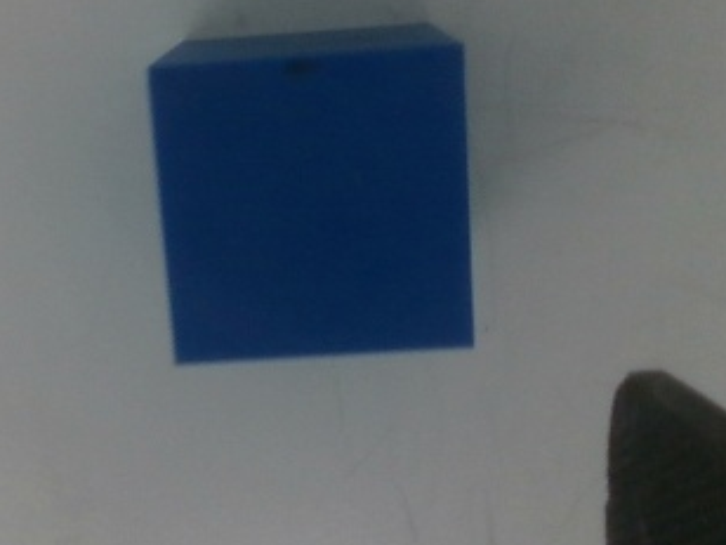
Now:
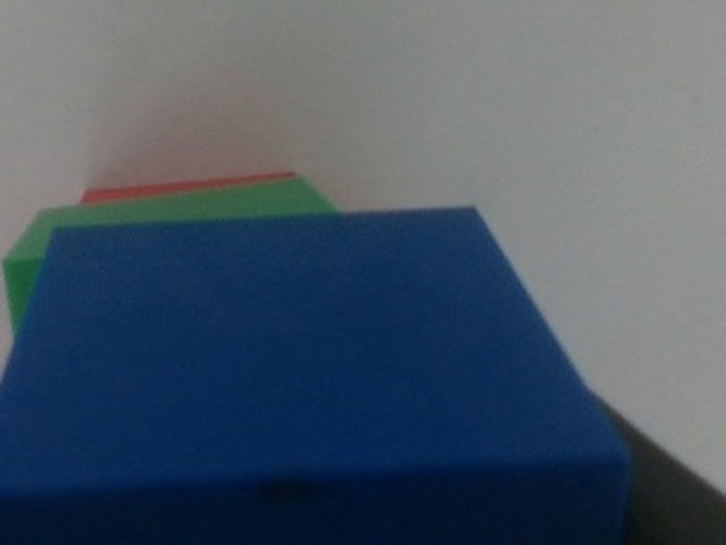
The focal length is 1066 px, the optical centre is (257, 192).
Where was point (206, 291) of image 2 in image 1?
moved
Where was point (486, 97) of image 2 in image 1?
out of view
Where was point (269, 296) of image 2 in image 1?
moved
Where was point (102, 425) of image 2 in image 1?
on the gripper
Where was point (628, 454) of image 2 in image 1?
on the gripper
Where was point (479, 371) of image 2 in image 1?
on the gripper
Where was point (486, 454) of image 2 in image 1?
on the gripper
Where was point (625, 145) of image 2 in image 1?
out of view
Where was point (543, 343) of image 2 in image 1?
on the gripper
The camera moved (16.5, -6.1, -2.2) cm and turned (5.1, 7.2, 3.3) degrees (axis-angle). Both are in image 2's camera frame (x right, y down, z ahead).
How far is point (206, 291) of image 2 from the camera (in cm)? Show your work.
In image 1: it moved, so can't triangulate
Depth by eye ≈ 12.2 cm
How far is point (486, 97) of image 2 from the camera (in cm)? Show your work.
In image 1: out of view, so can't triangulate
Depth by eye ≈ 25.2 cm
